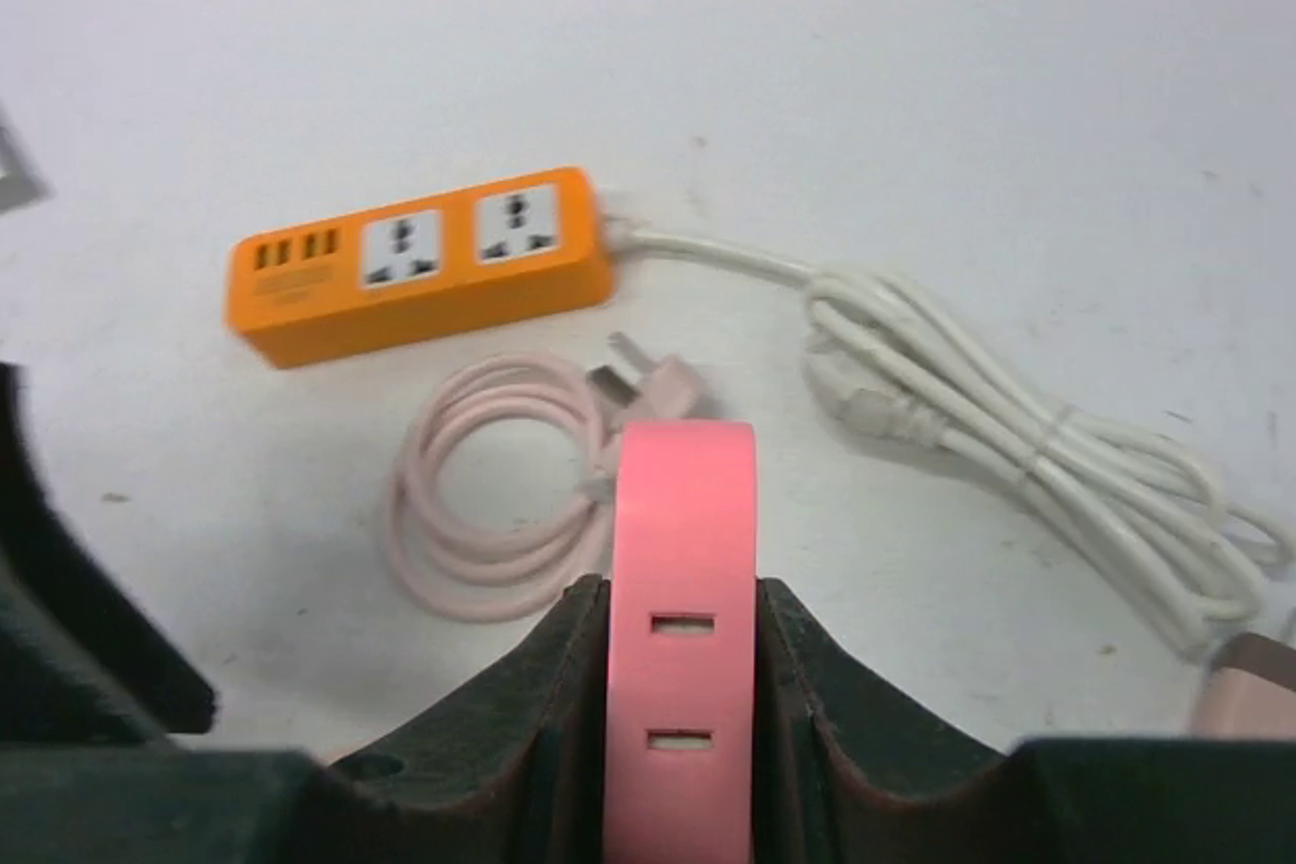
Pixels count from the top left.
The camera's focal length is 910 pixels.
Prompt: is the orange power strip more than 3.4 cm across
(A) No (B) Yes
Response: (B) Yes

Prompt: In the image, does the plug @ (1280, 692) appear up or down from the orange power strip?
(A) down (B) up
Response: (A) down

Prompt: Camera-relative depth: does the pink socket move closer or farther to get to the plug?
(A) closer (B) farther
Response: (B) farther

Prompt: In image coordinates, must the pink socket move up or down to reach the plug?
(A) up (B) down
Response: (B) down

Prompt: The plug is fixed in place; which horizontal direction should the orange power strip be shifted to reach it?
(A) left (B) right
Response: (B) right

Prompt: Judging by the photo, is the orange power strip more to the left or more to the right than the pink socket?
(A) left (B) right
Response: (A) left

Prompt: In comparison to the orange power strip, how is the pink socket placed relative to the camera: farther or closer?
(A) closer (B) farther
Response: (A) closer

